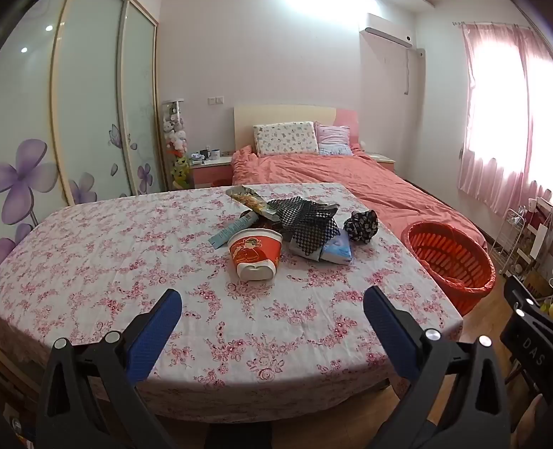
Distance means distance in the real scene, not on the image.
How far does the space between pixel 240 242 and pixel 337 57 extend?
2.816 meters

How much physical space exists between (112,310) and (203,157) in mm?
2136

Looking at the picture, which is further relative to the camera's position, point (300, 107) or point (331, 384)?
point (300, 107)

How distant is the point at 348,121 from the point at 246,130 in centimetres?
125.1

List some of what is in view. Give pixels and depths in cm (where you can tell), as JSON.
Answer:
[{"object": "red paper noodle cup", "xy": [255, 253], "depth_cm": 32.6}, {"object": "black mesh sheet", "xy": [304, 222]}, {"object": "blue tissue pack", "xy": [337, 252], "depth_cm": 34.8}, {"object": "printed snack wrapper", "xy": [251, 202], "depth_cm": 44.2}, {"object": "table", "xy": [97, 252], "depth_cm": 36.0}]

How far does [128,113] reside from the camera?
4.439ft

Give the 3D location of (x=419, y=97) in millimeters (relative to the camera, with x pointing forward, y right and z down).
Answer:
(2358, 2160, -1927)

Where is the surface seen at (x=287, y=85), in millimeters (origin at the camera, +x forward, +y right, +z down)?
(2160, 136, -1604)

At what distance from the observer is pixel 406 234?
0.452m

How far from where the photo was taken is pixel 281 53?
1.946 meters

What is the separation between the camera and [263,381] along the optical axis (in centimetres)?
18.8

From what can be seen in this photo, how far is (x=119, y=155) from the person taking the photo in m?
1.328

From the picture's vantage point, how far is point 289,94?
222.0 cm

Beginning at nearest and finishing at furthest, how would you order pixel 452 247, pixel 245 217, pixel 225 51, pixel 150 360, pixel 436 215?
1. pixel 150 360
2. pixel 245 217
3. pixel 452 247
4. pixel 436 215
5. pixel 225 51

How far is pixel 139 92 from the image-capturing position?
1.488 m

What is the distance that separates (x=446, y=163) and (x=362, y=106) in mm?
1379

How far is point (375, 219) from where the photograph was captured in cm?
38.5
